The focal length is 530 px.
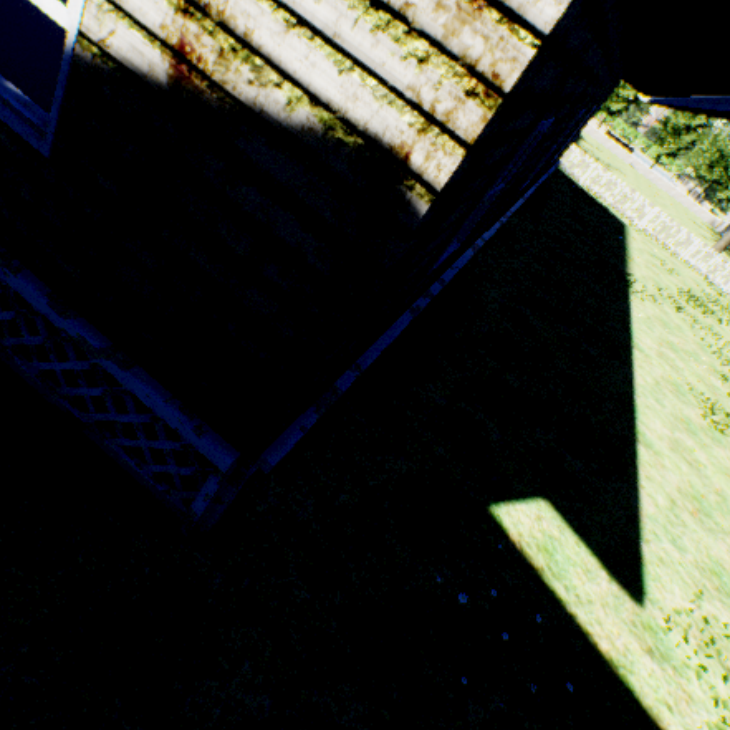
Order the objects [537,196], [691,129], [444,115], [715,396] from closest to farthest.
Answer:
[444,115] < [715,396] < [537,196] < [691,129]

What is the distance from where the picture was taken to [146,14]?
252cm

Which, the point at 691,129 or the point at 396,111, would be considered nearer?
the point at 396,111

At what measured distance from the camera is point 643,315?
14.5 m

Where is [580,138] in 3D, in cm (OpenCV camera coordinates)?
(1799, -1889, 4076)

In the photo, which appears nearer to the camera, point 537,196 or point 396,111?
point 396,111

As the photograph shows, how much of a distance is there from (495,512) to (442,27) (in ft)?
17.3

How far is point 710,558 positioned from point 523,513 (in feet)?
11.8

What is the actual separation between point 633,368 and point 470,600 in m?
8.12

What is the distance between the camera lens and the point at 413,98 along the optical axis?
2.16m

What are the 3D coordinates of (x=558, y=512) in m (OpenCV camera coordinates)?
(2.44, 1.79, 6.71)

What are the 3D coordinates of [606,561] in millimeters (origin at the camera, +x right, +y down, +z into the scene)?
(2947, 2326, 6537)

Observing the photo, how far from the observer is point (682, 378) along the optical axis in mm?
12542

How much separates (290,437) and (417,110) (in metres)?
2.49

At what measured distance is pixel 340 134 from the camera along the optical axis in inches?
93.5

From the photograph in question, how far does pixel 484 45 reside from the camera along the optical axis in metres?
1.95

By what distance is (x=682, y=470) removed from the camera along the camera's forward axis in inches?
361

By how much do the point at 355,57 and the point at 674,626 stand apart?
7087 mm

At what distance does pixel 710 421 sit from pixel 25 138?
13076 millimetres

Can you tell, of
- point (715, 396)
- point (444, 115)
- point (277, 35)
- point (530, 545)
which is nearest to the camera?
point (444, 115)

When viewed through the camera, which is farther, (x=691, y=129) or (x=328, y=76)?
(x=691, y=129)

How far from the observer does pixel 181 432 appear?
3.62 metres

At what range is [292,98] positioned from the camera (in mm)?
2395
